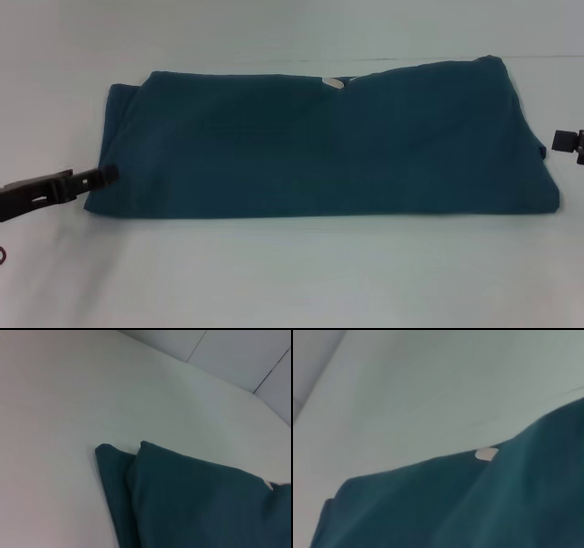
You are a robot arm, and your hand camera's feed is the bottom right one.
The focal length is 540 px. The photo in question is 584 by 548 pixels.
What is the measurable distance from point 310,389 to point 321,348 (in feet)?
0.319

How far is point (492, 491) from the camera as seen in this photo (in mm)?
474

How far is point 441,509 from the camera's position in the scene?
0.515 metres

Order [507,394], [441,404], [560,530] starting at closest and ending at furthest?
[560,530], [507,394], [441,404]

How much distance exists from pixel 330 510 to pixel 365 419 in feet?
0.554

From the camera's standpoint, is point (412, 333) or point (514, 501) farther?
point (412, 333)

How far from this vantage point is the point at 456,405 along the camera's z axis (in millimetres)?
622

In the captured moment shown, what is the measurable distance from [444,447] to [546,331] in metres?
0.167

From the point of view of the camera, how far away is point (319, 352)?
115.4 cm

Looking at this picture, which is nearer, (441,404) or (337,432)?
(441,404)

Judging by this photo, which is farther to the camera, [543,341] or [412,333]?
[412,333]

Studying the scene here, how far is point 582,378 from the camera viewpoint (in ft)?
1.564

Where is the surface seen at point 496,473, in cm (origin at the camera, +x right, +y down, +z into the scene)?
(5.2, 3.1, 48.6)

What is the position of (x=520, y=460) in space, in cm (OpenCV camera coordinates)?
(7.2, 1.9, 47.1)

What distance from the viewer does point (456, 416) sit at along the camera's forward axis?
0.606 meters

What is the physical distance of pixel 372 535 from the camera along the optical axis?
1.907 feet

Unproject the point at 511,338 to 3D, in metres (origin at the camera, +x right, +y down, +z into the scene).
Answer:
(0.085, -0.117, 0.620)

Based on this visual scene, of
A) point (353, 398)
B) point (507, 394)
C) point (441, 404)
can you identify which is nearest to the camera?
point (507, 394)

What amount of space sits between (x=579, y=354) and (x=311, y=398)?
69.6 centimetres

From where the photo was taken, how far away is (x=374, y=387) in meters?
0.860

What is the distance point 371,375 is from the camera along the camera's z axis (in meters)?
0.903

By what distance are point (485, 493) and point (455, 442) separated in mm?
106

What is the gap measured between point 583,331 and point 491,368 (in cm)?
12.7
